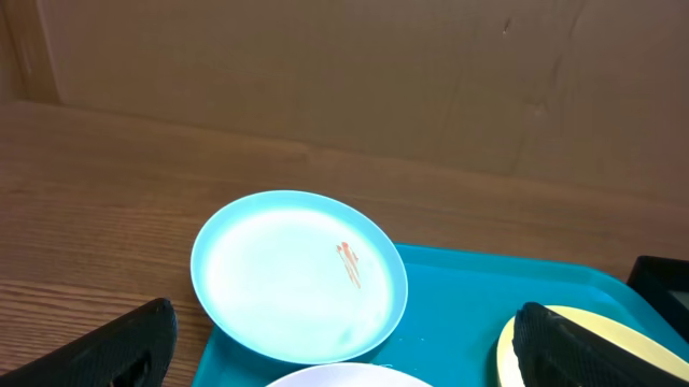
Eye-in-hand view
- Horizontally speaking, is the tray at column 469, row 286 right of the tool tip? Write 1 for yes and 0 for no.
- 1
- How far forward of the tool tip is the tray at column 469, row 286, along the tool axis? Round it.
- around 21 cm
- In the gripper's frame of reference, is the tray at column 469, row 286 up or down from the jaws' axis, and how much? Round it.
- down: 17 cm
